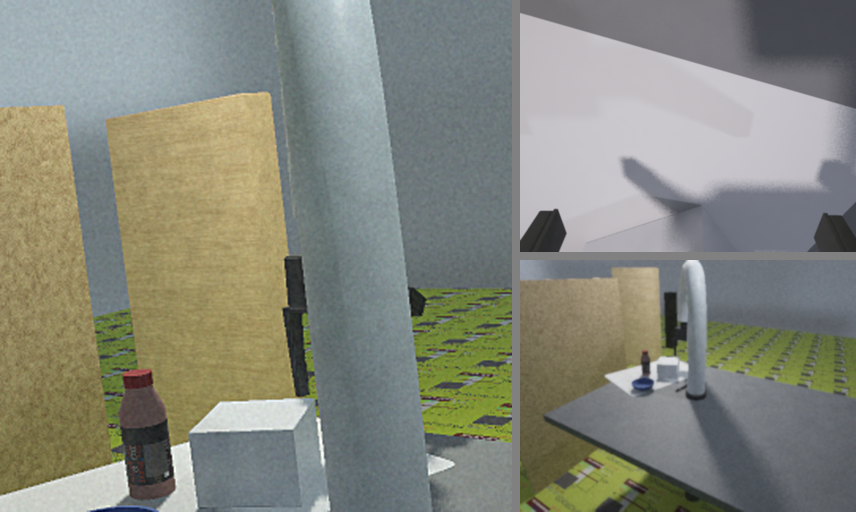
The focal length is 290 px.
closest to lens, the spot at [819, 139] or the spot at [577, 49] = spot at [577, 49]
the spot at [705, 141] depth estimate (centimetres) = 16.8
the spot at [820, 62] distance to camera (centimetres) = 13.9
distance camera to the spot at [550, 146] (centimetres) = 17.2
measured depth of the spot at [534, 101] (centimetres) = 15.3
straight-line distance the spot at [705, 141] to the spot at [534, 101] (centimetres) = 9.5
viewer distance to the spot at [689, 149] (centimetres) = 17.1
